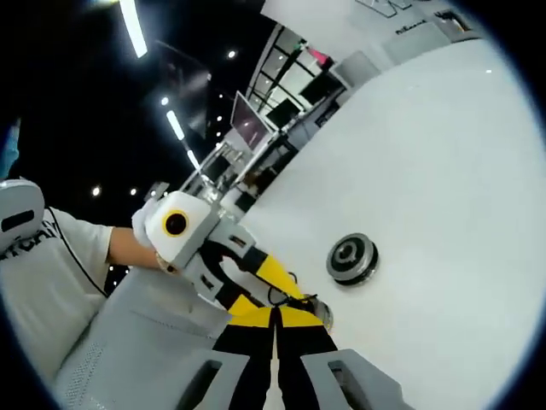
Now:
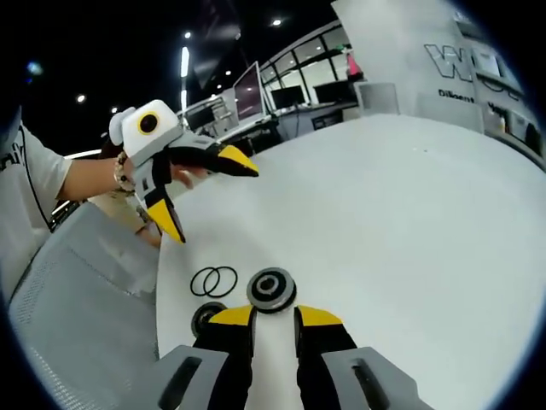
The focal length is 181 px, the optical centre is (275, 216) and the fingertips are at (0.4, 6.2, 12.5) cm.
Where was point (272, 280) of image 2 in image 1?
[350, 247]
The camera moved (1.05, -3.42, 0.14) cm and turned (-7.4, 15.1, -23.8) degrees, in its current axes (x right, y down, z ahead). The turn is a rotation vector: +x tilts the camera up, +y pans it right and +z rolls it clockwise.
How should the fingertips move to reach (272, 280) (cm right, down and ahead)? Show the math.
Match in image 1: (350, 247)
Lens distortion: small
With the camera's turn undone = (350, 247) rotated by (7.4, -15.1, 23.8) degrees = (286, 239)
Parallax in y = 239 - 280 = -41 px
Pixels from centre = 239 - 216 = 23 px
Depth = (focal length × move down - pixels from centre × move ahead) / parallax = (181 × (-3.42) - 23 × 0.14) / (-41) = (-619.02 - 3.22) / (-41) = -622.24 / (-41) = 15.2 cm
Right of the camera ≈ -0.2 cm
Down from the camera ≈ 5.7 cm
Offset = (right, down, depth) - fingertips = (-0.2, 5.7, 15.2) - (0.4, 6.2, 12.5) = (-0.6, -0.5, 2.7) cm
Between the fingers? no
